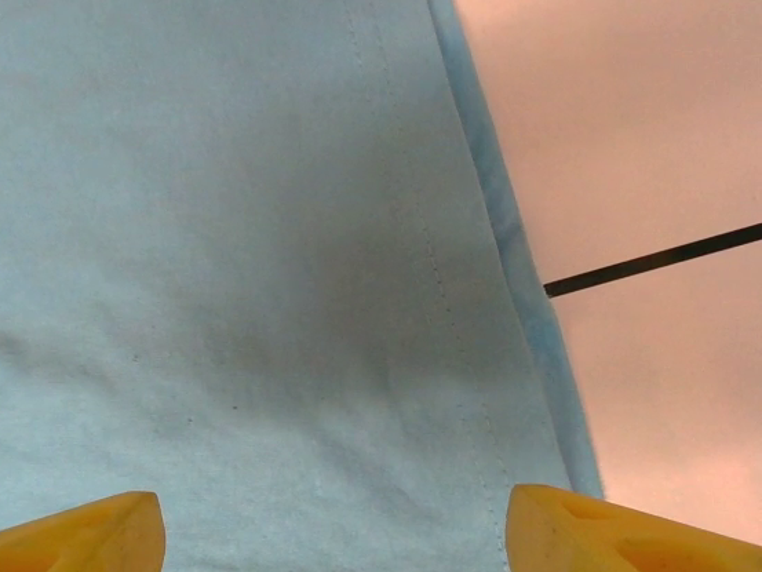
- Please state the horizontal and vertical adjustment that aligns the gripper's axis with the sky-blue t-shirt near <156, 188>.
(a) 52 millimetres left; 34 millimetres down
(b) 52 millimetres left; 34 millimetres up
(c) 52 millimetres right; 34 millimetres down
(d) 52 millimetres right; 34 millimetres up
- (b)
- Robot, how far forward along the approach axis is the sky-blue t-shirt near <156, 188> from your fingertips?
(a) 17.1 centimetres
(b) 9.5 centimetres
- (b)
